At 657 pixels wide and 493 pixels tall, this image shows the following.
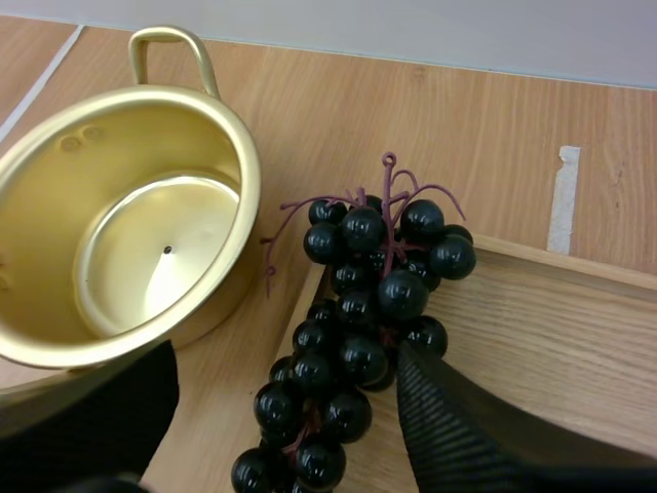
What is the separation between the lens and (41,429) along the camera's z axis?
6.4 cm

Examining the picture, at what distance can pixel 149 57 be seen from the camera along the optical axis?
0.355 metres

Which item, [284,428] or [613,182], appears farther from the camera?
[613,182]

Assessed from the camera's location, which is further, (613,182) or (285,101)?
(285,101)

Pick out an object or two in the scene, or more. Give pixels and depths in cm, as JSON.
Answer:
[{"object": "tray", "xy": [554, 329], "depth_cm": 20.4}, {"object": "pot", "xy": [133, 221], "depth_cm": 27.7}, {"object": "grapes", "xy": [359, 303], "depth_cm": 17.2}]

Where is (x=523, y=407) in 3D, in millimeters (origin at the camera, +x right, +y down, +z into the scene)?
(93, 76, 191)

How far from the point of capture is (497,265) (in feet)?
0.723

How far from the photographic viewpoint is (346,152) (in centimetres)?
28.0

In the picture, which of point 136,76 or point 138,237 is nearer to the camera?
point 136,76

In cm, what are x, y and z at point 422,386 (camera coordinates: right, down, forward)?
(2.2, 3.2, 9.4)

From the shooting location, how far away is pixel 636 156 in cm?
24.6

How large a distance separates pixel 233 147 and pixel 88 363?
12.0cm

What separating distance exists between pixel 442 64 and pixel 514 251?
0.168m

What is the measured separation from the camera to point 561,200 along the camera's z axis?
0.241 metres

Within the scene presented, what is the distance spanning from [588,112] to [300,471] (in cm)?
28.0

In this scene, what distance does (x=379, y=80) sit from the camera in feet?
0.997

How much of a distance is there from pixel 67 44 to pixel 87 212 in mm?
225

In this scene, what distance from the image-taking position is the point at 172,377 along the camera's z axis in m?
0.116
